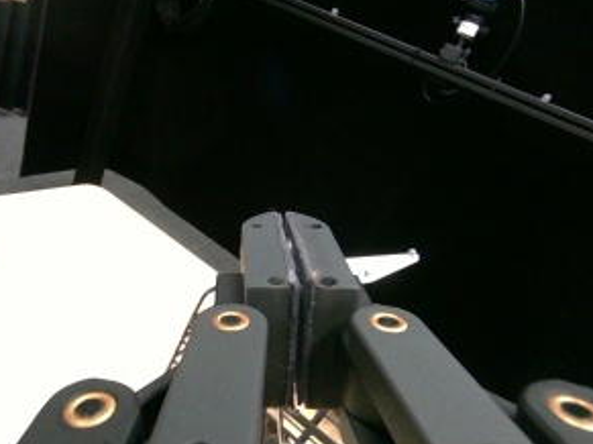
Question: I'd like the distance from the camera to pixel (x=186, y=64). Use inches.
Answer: 61

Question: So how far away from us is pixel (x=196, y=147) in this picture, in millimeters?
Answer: 1604

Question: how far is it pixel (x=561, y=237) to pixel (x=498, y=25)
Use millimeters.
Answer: 529

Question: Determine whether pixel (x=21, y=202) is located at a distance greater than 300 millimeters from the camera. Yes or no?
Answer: Yes.

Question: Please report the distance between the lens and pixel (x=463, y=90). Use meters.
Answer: 1.15

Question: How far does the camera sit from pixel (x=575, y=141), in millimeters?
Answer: 1080

